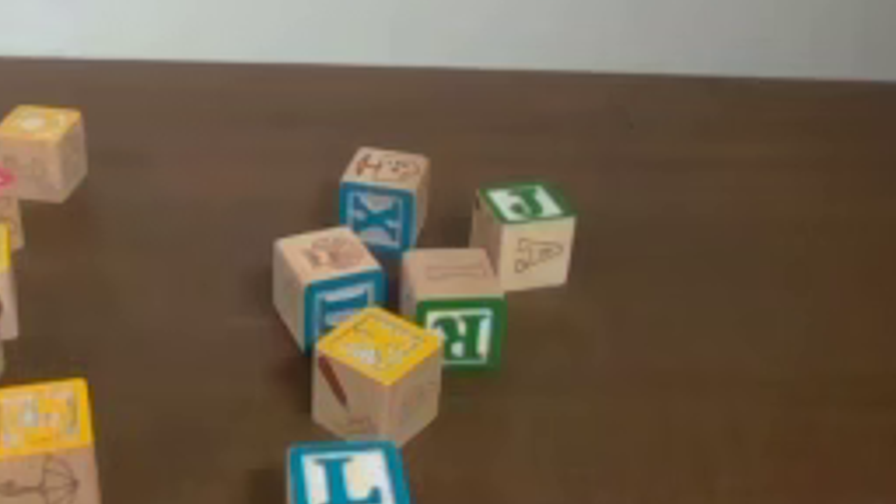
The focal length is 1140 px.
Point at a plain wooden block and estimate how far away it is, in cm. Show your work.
Position in the image: (43, 131)
Opposite edges: (40, 106), (40, 201)
Size in the image = 201 - 106 = 95 px
Actual size ≈ 4.3 cm
Depth = focal length · actual size / size in the image = 1140 · 4.3 / 95 = 51.6 cm
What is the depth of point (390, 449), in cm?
31.8
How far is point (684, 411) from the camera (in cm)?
38.2
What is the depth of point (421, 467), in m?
0.358
